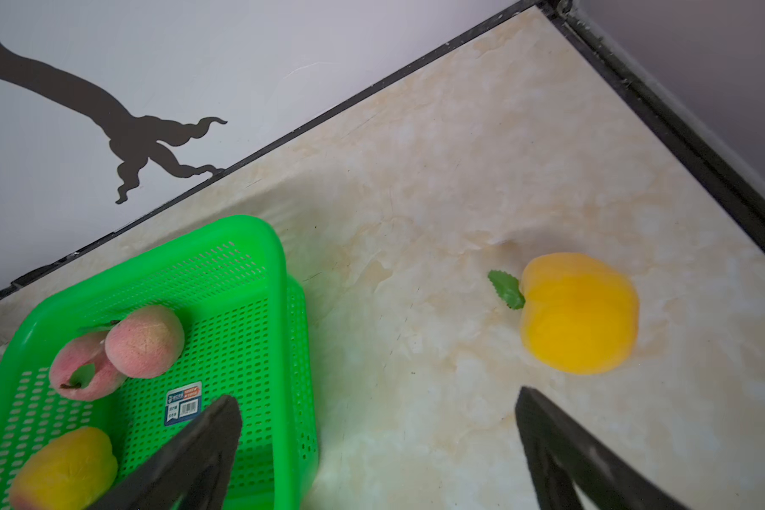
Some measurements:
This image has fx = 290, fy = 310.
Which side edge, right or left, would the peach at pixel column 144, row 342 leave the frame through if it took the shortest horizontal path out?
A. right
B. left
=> B
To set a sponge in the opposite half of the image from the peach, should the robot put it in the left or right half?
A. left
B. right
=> B
